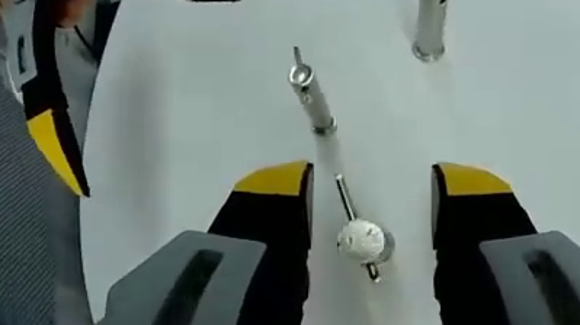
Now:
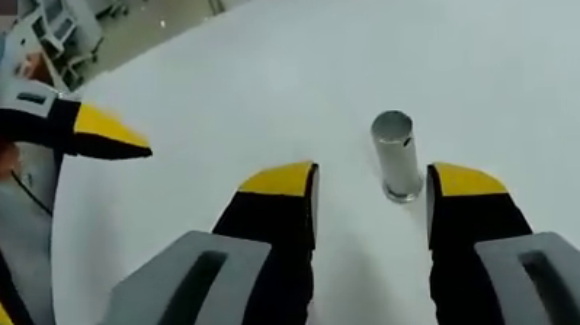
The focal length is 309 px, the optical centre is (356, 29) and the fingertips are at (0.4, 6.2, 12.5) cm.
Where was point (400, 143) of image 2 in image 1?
[438, 0]
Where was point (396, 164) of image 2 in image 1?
[429, 23]
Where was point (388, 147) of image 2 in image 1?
[429, 1]
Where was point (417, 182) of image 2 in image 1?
[440, 46]
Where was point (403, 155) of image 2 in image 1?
[437, 13]
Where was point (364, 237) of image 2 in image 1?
[387, 99]
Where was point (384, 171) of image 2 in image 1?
[418, 28]
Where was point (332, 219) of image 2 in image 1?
[363, 83]
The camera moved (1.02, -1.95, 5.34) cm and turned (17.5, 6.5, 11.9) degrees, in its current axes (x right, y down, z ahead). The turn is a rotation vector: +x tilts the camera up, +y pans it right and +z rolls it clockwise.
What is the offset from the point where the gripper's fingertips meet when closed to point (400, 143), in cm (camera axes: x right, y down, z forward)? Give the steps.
In image 1: (438, 0)
Lens distortion: too large to triangulate
Estimated depth ≈ 13.2 cm
Right of the camera ≈ 2.0 cm
Down from the camera ≈ 5.2 cm
From the fingertips = (right, down, depth) − fingertips = (2.0, 5.2, 13.2) − (0.4, 6.2, 12.5) = (1.6, -1.0, 0.7) cm
Is that point where the fingertips would close? maybe
